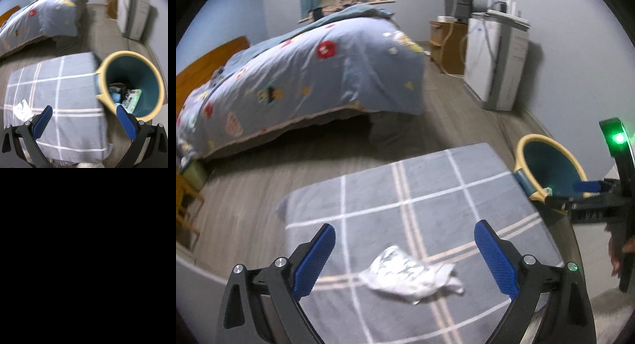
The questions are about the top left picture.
<question>The spot at pixel (77, 146) vs the green packet at (133, 99): is the first one nearer the camera?</question>
<answer>yes</answer>
<question>The spot at pixel (63, 23) vs the spot at pixel (17, 82): is the first one nearer the camera?</question>
<answer>no</answer>
<question>The spot at pixel (132, 34) vs the spot at pixel (54, 140): is the first one nearer the camera?</question>
<answer>no</answer>
<question>The spot at pixel (128, 133) vs the spot at pixel (116, 45): is the first one nearer the camera?</question>
<answer>yes</answer>
<question>What is the direct line distance between the spot at pixel (132, 34) and the green packet at (133, 99) in mm?</question>
<answer>about 741 millimetres</answer>
<question>How much distance lies between the spot at pixel (63, 23) and the spot at pixel (54, 140), point to point in mm?</question>
<answer>about 638 millimetres</answer>
<question>How far is the spot at pixel (128, 133) to the spot at pixel (17, 82) in mm?</question>
<answer>about 475 millimetres</answer>
